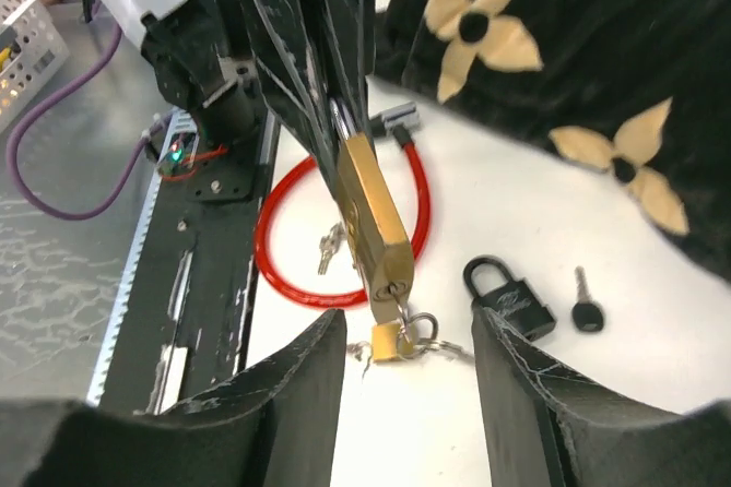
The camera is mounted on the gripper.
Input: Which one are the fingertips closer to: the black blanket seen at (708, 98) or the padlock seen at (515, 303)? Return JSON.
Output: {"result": "padlock"}
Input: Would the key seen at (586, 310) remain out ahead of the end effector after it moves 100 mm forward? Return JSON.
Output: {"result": true}
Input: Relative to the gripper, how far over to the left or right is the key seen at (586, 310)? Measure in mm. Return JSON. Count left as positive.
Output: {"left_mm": -148}
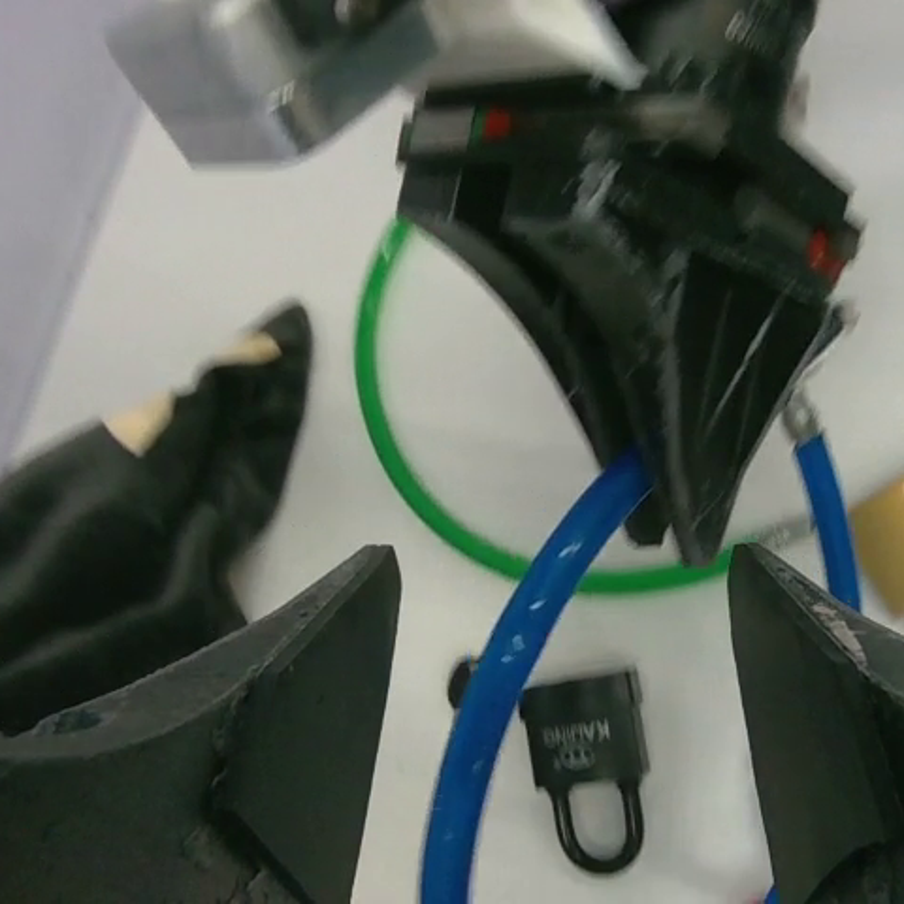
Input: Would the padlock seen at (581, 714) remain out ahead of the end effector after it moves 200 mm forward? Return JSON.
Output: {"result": false}
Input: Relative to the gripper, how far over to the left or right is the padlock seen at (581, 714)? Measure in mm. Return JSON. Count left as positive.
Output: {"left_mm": -5}
